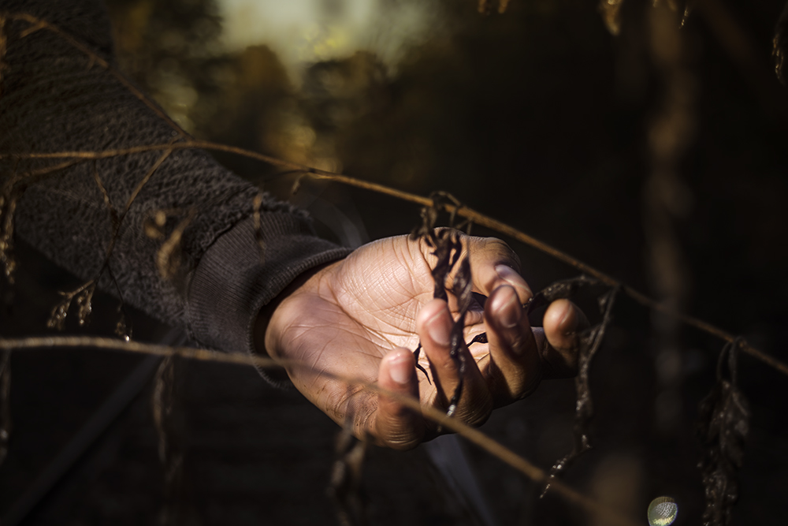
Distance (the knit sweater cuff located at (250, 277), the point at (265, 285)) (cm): 0.8
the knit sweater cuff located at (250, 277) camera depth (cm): 26.0
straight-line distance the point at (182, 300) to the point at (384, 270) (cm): 10.1
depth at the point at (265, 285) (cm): 26.0
